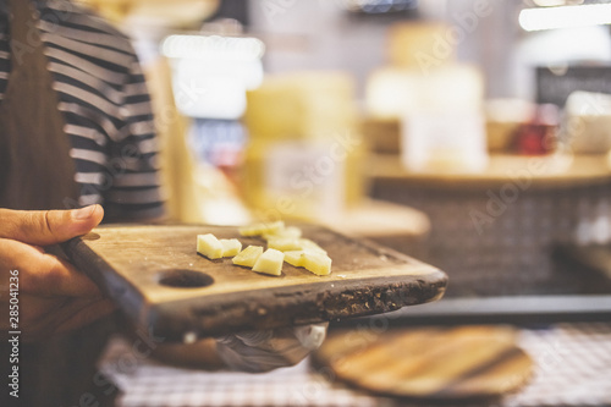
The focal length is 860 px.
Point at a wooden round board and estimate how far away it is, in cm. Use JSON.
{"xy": [429, 361], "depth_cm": 111.6}
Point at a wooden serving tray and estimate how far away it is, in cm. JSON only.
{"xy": [241, 291], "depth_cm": 74.7}
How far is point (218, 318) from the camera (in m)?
0.72
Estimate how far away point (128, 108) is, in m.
1.14
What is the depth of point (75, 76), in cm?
106.3
